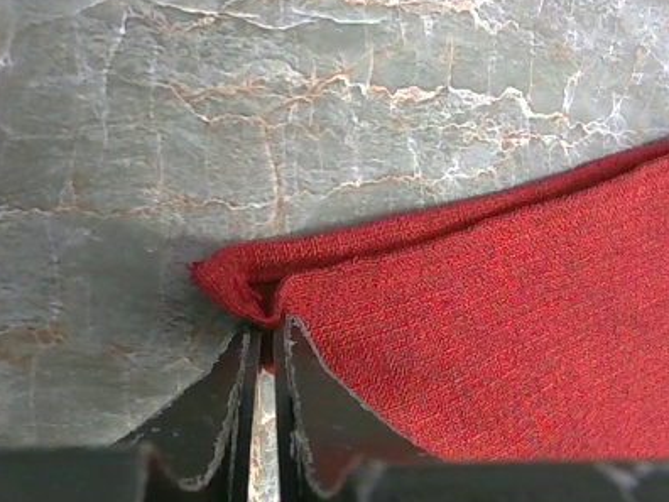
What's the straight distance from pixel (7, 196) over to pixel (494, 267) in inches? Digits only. 5.0
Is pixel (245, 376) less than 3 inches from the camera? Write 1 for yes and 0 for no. 0
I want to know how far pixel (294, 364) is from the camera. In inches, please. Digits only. 4.3
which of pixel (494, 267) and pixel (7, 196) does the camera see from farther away pixel (494, 267)
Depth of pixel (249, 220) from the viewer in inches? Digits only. 5.8
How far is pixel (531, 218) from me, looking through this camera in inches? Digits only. 7.5
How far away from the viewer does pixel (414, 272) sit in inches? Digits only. 6.8
